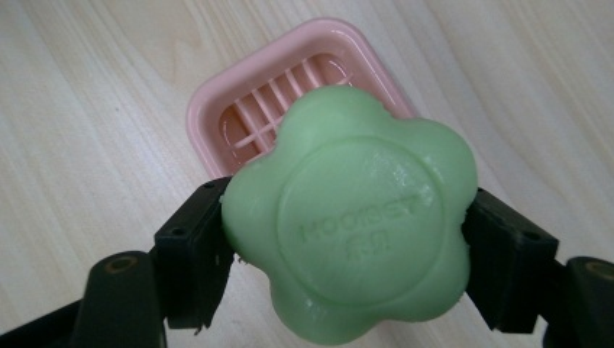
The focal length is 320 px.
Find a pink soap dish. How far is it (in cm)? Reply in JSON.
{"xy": [320, 55], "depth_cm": 13.5}
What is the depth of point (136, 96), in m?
0.164
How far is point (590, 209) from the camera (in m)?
0.155
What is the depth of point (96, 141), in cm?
16.4
